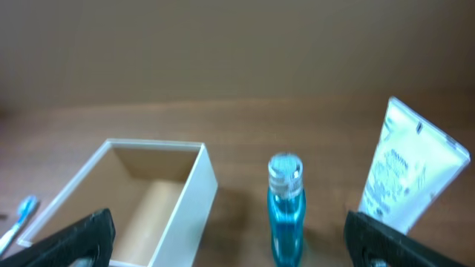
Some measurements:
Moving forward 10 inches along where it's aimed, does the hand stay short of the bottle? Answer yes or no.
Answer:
No.
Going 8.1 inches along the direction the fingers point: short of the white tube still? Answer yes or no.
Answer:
No.
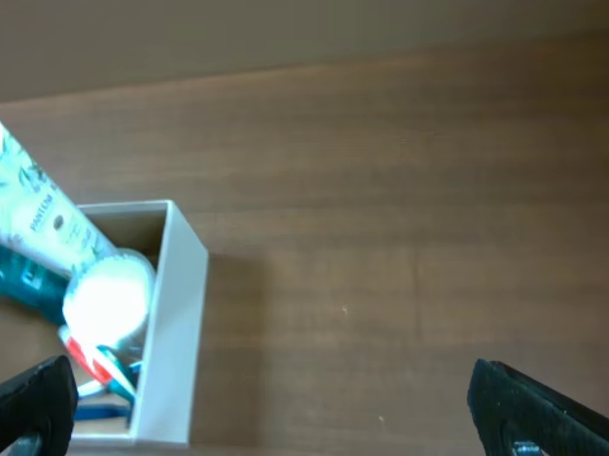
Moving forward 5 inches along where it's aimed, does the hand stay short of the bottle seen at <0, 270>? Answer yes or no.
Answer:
Yes.
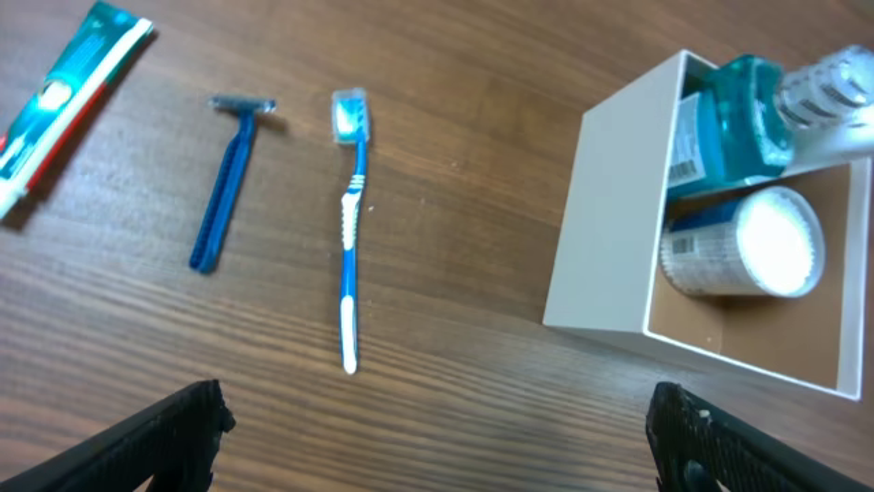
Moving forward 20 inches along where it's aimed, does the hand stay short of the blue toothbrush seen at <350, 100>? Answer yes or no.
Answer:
No.
